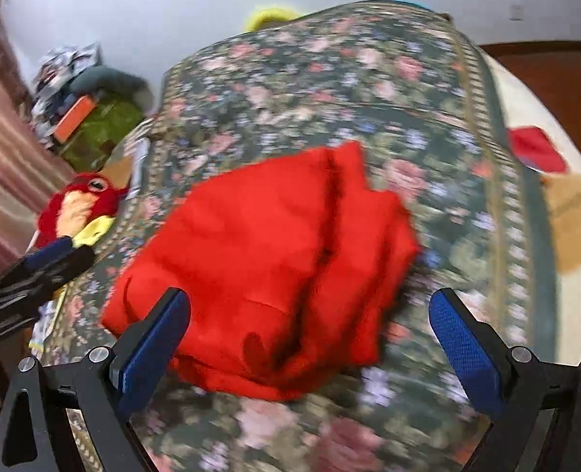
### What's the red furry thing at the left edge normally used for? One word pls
Play

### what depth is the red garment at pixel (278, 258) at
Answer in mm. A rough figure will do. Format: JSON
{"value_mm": 229}

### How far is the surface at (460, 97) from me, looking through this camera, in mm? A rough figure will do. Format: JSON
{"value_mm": 376}

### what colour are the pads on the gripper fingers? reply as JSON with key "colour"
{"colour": "blue"}

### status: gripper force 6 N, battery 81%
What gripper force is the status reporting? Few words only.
6 N

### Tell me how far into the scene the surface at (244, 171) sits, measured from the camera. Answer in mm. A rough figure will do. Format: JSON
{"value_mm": 314}

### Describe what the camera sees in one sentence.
A crumpled red cloth, possibly a garment, lies on a floral-patterned cover between two dark gripper fingers with blue pads, with a red plush-looking toy and other clutter off to the left.

